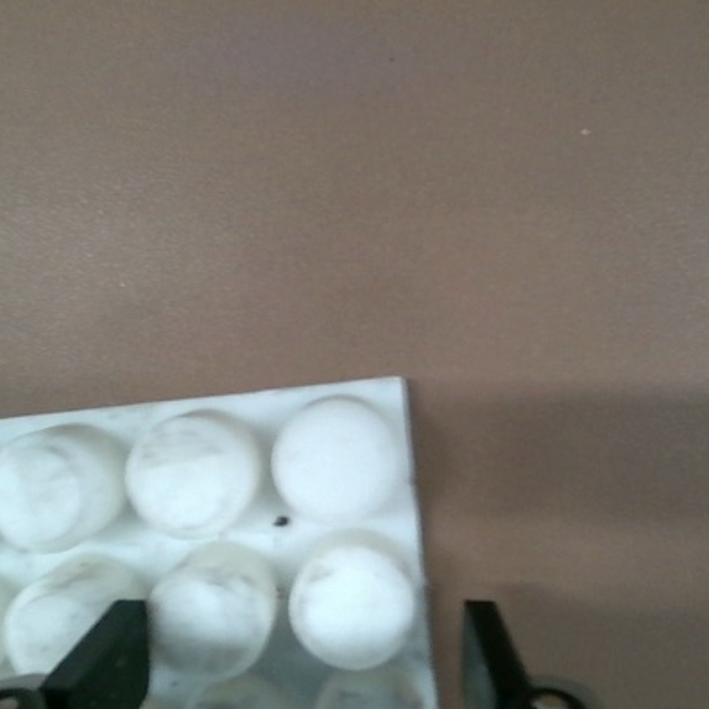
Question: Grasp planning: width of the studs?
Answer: 2.8 centimetres

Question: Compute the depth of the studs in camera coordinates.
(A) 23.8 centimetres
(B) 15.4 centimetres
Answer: (B)

